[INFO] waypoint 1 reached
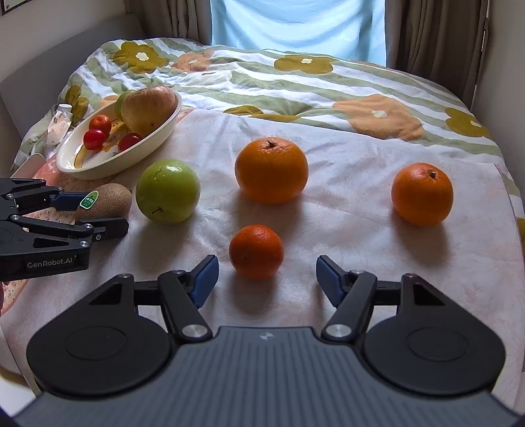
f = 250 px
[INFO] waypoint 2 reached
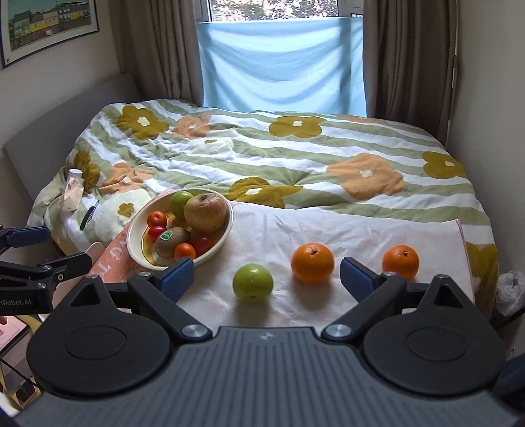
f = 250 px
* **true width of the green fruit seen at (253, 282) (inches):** 2
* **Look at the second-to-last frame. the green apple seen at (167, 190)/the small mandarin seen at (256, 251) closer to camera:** small mandarin
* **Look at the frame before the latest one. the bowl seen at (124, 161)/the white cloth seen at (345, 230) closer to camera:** white cloth
